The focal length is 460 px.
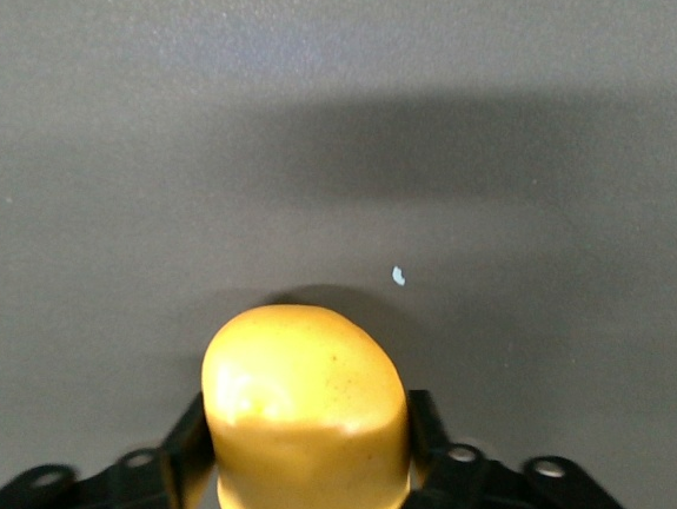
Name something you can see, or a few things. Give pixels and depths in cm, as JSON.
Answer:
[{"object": "potato", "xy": [306, 412], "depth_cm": 12.3}]

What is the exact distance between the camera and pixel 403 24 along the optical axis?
122 mm

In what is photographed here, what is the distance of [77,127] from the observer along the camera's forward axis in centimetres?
13.7

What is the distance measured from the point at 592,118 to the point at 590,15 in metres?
0.027

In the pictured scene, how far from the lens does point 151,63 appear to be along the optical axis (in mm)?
129

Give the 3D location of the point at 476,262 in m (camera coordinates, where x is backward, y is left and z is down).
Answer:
(-0.146, -0.044, 0.002)

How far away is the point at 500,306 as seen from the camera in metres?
0.152

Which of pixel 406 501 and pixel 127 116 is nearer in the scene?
pixel 406 501

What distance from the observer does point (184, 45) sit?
127 mm

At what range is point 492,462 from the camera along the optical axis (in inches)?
4.38

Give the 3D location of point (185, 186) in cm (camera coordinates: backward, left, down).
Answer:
(-14.2, 4.7, -2.1)

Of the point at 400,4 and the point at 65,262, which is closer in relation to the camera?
the point at 400,4

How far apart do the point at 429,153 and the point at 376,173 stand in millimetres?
17

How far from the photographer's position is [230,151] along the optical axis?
0.450 ft

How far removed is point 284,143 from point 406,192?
0.040 m

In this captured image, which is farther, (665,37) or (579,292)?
(579,292)

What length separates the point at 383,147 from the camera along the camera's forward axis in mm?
135

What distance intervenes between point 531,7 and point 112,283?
15.3 cm
